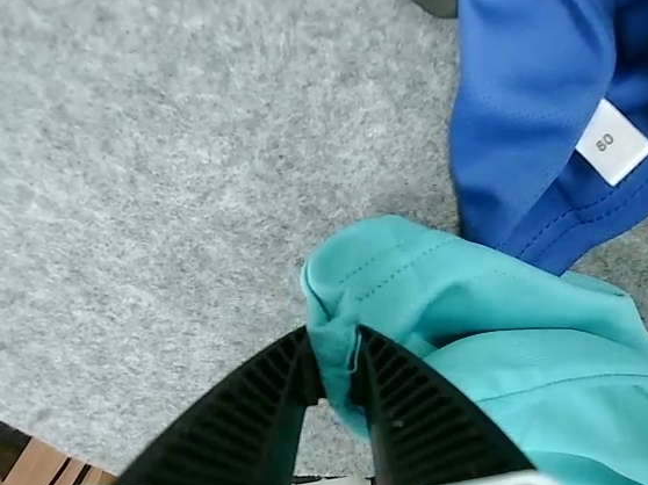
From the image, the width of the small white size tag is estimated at 0.016 m.
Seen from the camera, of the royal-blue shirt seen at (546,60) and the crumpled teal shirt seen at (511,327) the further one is the crumpled teal shirt.
